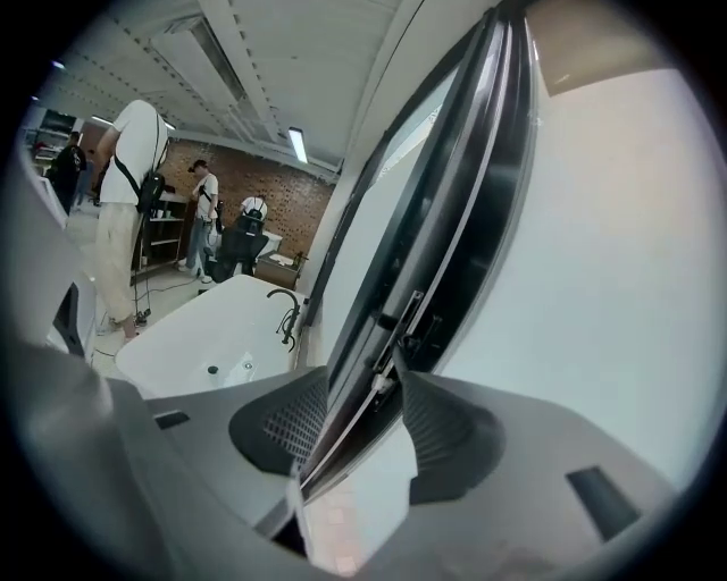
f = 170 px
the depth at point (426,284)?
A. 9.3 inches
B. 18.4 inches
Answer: A
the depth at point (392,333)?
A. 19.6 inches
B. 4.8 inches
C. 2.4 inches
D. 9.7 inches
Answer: D
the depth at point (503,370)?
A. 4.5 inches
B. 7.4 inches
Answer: A
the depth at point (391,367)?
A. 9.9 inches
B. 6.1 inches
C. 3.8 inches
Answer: A
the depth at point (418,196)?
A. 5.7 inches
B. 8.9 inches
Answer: B
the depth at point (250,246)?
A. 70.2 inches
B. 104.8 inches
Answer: A
